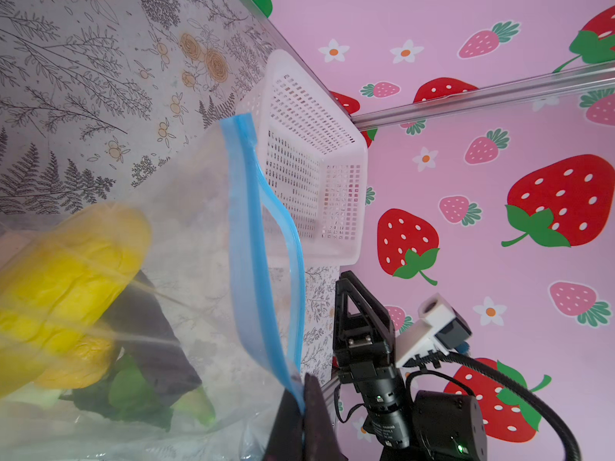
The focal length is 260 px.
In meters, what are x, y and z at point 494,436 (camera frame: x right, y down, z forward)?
(0.429, 0.441, 0.578)

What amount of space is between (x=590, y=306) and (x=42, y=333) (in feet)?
2.744

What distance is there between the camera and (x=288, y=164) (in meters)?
0.531

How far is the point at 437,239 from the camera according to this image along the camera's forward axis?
2.250 ft

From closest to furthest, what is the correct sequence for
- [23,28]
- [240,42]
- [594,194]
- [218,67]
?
[23,28]
[218,67]
[240,42]
[594,194]

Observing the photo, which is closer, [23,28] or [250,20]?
[23,28]

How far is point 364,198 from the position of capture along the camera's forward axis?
2.001 feet

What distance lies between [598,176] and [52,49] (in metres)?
0.875

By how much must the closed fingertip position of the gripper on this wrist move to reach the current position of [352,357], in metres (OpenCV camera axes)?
(0.054, 0.084, 0.203)

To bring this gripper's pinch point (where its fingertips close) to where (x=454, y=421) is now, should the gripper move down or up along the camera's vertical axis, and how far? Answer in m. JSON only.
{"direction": "down", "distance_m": 0.130}

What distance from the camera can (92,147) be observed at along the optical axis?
0.262 m

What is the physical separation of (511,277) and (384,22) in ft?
1.877

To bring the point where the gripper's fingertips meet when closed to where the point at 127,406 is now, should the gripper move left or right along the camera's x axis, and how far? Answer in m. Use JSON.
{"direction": "left", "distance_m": 0.175}

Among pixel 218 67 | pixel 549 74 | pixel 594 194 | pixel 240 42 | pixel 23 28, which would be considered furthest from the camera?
pixel 549 74

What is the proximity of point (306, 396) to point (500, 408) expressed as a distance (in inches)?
29.35

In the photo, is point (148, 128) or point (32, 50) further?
point (148, 128)

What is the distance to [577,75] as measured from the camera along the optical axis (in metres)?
0.557

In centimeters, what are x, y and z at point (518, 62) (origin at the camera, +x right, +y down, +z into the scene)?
(43.3, -32.2, 55.4)

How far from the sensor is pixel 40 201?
231mm

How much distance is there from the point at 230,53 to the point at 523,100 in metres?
0.654

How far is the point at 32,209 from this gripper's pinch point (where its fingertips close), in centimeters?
28.7

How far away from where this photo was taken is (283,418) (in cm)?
7.0

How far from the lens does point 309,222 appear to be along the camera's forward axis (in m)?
0.611

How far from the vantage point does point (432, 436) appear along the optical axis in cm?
26.5

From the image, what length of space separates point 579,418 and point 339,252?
57.2 centimetres

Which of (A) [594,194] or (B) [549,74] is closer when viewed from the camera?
(A) [594,194]

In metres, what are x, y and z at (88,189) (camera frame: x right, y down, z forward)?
(-0.223, -0.039, 0.260)
